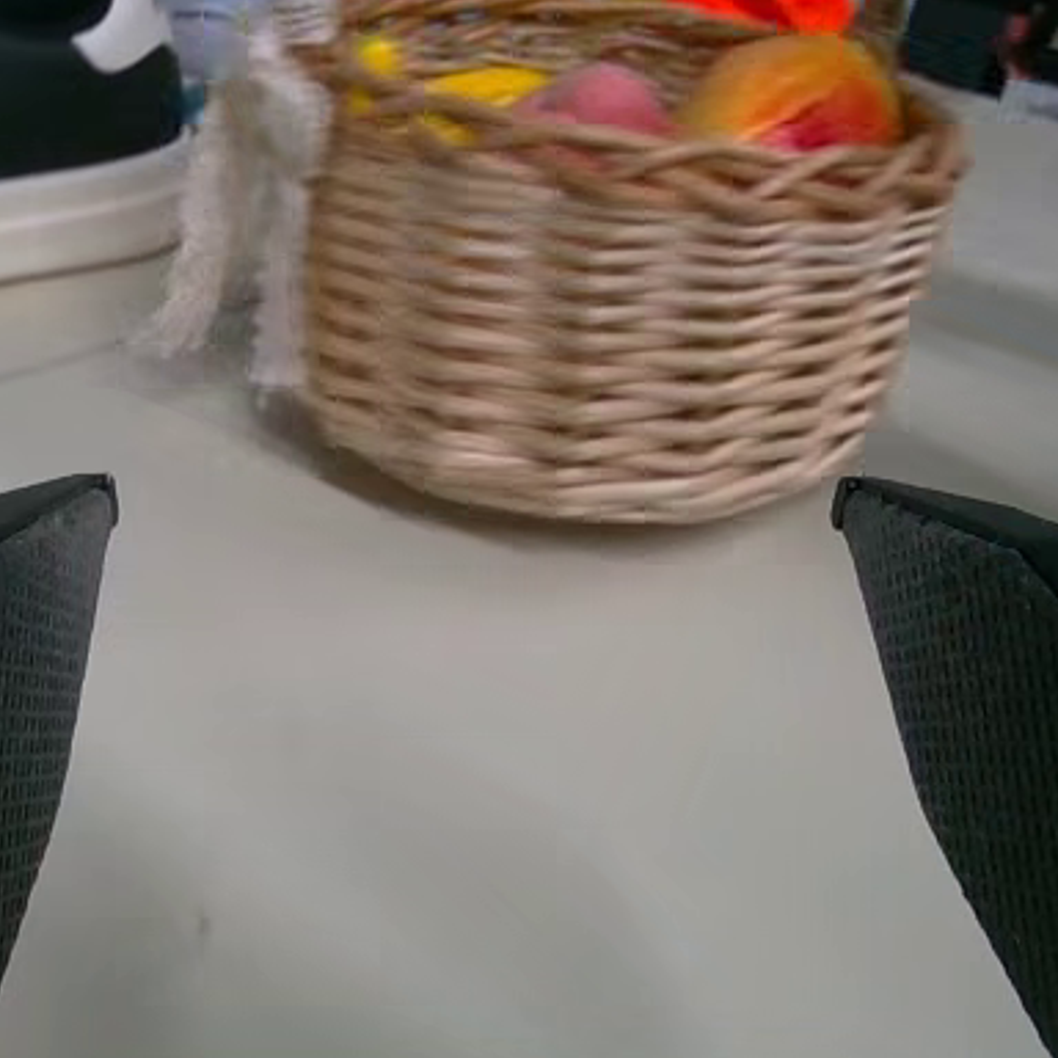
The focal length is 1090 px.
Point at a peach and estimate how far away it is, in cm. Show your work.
Pixel: (800, 89)
Opposite edges: (691, 101), (894, 85)
Apparent size = sqrt((894 - 691)^2 + (101 - 85)^2) = 204 px
Actual size: about 5.5 cm
Distance from the camera = focal length * actual size / apparent size = 1090 * 5.5 / 204 = 29.4 cm
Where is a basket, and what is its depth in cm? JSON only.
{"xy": [566, 323], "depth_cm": 25.3}
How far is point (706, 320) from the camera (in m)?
0.255
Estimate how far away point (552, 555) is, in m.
0.289
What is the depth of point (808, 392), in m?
0.276
